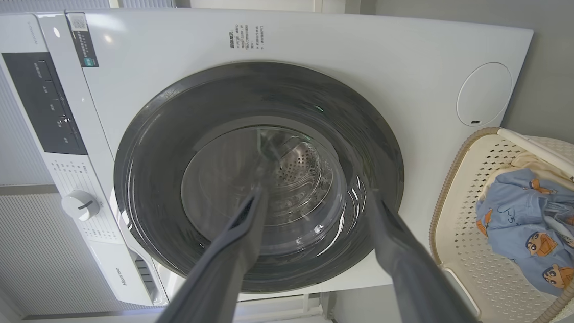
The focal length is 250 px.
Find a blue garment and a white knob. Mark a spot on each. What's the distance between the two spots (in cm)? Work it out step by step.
Blue garment: at (526, 211), depth ≈ 32.3 cm
White knob: at (81, 207), depth ≈ 38.9 cm
Difference across the image ≈ 65.4 cm
Depth difference = 38.9 - 32.3 = 6.6 cm
Straight-line distance = √(difference across the image² + depth difference²) = √(65.4² + 6.6²) = 65.7 cm
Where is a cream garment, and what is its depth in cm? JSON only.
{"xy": [548, 173], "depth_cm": 33.3}
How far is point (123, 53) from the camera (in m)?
0.313
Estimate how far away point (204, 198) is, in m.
0.452
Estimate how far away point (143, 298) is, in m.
0.525
